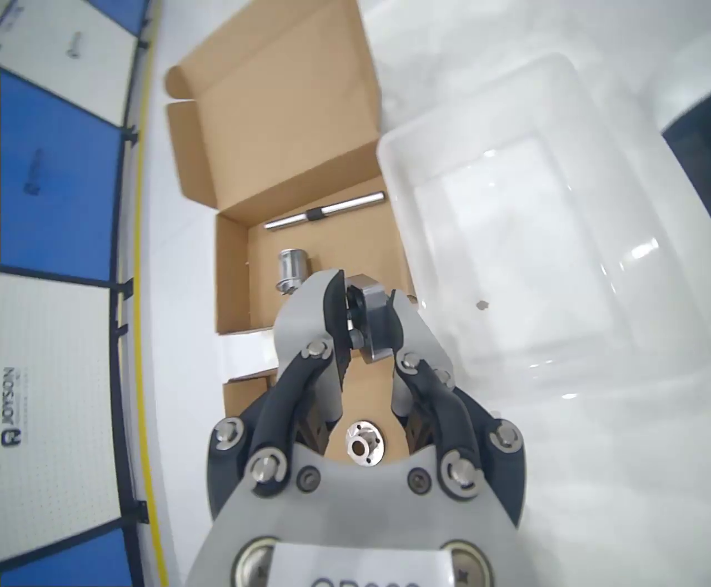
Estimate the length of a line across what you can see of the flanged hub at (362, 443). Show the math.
Actual size ≈ 5.0 cm
Opposite edges: (346, 443), (384, 443)
Size in the image = 384 − 346 = 38 px
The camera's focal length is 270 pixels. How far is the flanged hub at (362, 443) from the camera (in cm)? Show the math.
Distance from the camera = focal length × actual size ÷ size in the image = 270 × 5.0 ÷ 38 = 35.5 cm
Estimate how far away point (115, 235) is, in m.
1.379
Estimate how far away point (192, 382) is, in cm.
80.5
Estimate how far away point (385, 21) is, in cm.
41.7
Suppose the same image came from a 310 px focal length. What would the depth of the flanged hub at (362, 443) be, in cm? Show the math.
Distance from the camera = focal length × actual size ÷ size in the image = 310 × 5.0 ÷ 38 = 40.8 cm
